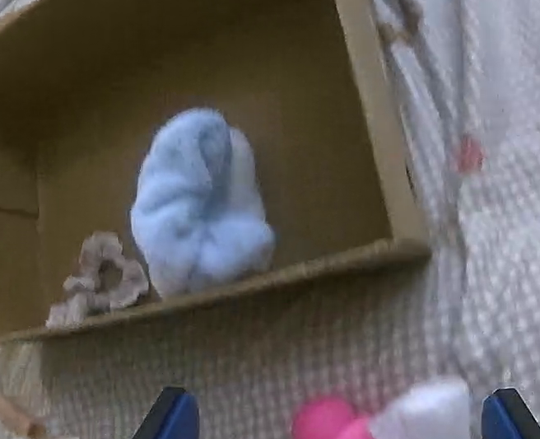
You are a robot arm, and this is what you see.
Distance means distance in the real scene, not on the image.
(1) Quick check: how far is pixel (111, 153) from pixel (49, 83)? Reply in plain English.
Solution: Taking depth into account, pixel (111, 153) and pixel (49, 83) are 7.5 cm apart.
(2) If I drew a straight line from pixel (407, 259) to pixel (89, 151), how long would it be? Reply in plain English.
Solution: Measured point to point, pixel (407, 259) and pixel (89, 151) are 25.2 cm apart.
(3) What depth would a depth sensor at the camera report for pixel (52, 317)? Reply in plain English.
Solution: From the lens, pixel (52, 317) is about 32.8 cm away.
